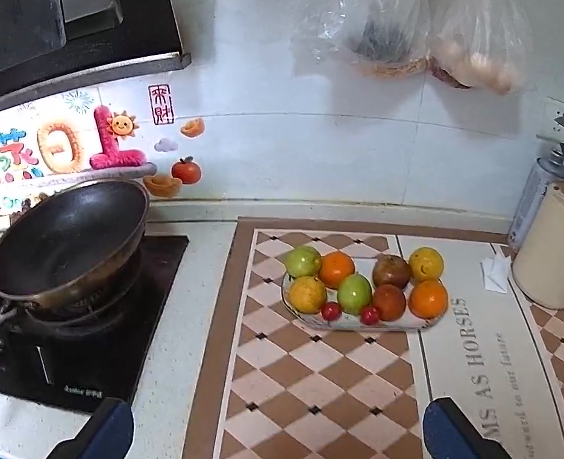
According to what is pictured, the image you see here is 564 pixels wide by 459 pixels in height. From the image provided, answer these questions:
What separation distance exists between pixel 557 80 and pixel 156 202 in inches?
34.48

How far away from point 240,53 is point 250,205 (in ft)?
1.028

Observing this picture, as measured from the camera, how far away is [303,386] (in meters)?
0.472

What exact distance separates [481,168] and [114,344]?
763 mm

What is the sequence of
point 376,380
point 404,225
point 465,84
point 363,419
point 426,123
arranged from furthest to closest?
point 404,225 → point 426,123 → point 465,84 → point 376,380 → point 363,419

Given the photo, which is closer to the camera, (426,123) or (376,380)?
(376,380)

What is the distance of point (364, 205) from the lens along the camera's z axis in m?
0.754

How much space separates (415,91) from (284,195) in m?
0.335

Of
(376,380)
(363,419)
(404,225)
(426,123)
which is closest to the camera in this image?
(363,419)

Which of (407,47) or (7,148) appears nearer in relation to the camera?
(407,47)

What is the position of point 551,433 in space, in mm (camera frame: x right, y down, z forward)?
(407, 278, 377)

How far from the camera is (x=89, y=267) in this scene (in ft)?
1.991

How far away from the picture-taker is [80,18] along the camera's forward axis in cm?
45.7

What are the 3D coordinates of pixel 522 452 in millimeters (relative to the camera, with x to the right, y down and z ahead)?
(341, 290, 361)

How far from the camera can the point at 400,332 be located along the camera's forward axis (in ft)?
1.780

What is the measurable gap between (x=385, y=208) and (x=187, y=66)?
478 millimetres

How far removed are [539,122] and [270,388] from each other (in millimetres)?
710

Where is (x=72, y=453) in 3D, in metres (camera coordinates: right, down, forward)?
(-0.055, 0.055, 0.070)

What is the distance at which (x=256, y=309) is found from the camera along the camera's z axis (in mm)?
586

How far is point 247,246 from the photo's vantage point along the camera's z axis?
2.340 feet

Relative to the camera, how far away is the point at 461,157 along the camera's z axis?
0.674 meters

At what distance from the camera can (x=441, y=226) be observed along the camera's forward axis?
76.3 cm
